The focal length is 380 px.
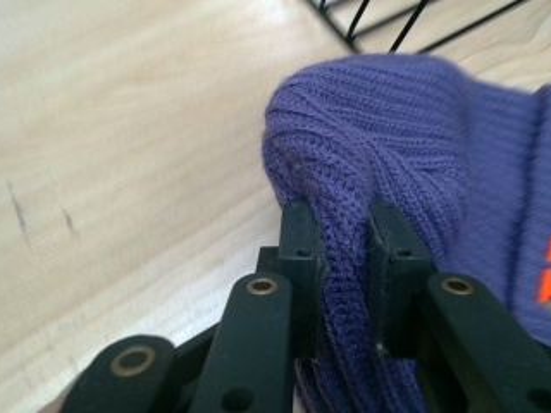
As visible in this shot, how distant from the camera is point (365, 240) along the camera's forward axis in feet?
0.30

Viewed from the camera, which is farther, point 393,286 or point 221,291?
point 221,291

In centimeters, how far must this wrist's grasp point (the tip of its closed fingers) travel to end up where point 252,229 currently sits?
8.2

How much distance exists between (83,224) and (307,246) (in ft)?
0.51

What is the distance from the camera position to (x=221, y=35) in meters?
0.24

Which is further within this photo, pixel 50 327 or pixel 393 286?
pixel 50 327

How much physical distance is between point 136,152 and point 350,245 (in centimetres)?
15.6

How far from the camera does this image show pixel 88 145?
0.701ft

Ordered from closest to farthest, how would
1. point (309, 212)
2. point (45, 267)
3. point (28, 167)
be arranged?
point (309, 212), point (45, 267), point (28, 167)

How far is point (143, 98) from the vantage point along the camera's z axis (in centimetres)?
22.3

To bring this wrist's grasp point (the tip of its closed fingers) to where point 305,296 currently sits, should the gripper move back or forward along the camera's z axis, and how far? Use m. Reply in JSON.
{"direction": "back", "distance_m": 0.034}

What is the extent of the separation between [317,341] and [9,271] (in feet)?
0.57

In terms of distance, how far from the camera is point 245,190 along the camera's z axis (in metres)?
0.20

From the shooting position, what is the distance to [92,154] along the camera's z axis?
0.21 meters

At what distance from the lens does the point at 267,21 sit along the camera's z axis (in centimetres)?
24.1

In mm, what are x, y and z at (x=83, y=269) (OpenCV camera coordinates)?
(-93, 31, 187)

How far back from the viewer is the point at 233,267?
18.3 cm

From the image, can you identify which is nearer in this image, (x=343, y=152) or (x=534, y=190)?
(x=343, y=152)

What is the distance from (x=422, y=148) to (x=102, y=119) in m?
0.18

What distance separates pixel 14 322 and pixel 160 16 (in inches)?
7.70

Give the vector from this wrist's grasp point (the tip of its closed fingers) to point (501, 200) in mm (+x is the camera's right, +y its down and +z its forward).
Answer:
(91, -10, 58)

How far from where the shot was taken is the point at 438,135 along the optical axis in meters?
0.13

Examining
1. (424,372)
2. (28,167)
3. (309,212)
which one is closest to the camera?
(424,372)

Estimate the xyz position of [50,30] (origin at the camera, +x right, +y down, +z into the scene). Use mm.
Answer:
(-143, -113, 248)

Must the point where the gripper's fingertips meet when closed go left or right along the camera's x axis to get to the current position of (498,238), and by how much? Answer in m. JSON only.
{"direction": "right", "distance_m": 0.086}

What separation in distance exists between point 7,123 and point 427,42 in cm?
25.4

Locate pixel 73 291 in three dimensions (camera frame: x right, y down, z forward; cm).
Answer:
(-9.6, 4.1, 18.4)
